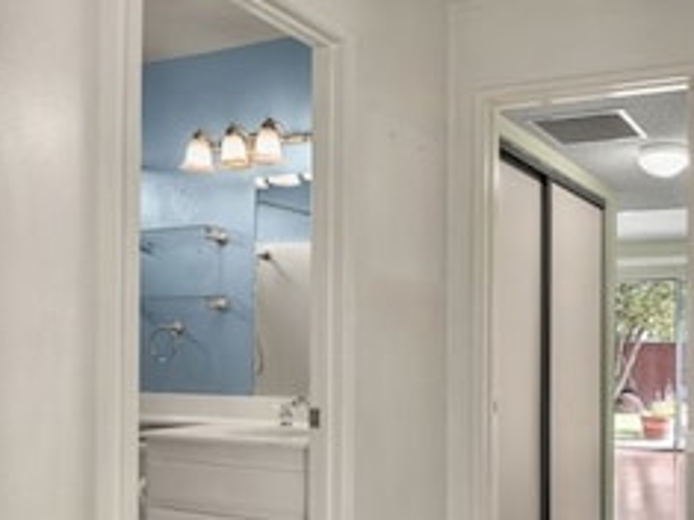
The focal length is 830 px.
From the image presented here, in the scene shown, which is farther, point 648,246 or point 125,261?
point 648,246

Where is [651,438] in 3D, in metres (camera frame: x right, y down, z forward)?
(3.68, 2.15, 9.36)

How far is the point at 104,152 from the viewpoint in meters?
2.00

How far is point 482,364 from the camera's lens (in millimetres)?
3134

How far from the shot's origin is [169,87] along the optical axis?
4.17 m

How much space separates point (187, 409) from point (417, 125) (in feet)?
5.63

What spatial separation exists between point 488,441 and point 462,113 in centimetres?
128

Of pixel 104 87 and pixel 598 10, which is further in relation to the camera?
pixel 598 10

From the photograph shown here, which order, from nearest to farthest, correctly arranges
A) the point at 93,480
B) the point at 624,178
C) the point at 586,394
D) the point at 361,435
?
the point at 93,480 → the point at 361,435 → the point at 586,394 → the point at 624,178

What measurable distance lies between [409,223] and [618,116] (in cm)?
188

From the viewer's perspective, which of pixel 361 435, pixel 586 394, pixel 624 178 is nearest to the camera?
pixel 361 435

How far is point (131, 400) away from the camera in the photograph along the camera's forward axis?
203 cm

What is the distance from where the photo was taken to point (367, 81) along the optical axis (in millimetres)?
2851

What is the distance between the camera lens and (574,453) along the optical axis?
4.58 metres

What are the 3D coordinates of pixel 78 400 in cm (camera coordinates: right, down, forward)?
(-49, 27, 170)

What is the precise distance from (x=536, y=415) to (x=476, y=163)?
1.55 m

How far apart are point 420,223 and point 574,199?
193 centimetres

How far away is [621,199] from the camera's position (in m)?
6.90

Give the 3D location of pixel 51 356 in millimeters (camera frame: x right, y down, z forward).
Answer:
(-462, 165, 1487)

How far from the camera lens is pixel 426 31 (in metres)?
3.21

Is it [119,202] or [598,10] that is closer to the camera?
[119,202]

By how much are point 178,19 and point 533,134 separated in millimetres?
1690

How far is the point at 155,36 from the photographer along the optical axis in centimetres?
391
